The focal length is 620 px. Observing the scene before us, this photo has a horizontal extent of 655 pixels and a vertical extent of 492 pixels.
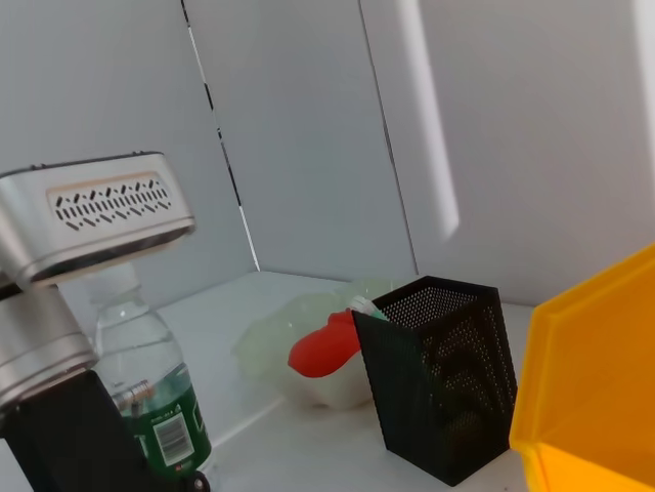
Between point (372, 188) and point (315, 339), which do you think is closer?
point (315, 339)

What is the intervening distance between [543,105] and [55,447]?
0.474 m

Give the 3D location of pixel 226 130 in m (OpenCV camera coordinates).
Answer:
(-0.176, -0.191, 1.017)

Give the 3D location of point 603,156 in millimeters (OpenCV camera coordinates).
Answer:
(227, -77, 528)

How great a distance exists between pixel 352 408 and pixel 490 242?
245mm

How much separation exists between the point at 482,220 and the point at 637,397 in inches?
12.26

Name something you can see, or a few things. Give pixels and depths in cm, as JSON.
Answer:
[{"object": "bottle", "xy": [148, 390], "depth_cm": 40.7}, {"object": "trash can", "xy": [583, 401], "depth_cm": 34.2}]

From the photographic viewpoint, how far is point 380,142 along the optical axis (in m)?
0.739

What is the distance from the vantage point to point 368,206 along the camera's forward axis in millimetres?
795

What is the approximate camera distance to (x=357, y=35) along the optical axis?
0.709 meters

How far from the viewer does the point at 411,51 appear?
653 millimetres

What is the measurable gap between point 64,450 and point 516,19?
19.28 inches

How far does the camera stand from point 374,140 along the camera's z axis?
74.6 centimetres

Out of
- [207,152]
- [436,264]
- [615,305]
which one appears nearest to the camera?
[615,305]

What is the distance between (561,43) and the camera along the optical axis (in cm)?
52.3

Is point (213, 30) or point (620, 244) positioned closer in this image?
point (620, 244)

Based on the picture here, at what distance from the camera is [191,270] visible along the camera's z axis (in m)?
1.033

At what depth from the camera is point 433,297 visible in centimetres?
45.5
